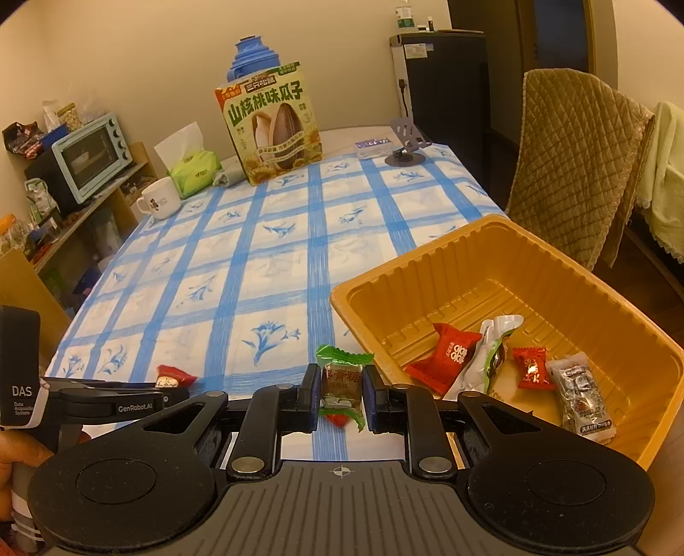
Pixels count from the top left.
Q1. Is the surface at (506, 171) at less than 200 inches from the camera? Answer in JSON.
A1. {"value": true}

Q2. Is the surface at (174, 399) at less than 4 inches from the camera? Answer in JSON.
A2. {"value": false}

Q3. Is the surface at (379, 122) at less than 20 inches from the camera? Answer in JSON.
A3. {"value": false}

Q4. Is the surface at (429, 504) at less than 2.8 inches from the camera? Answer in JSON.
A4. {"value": true}

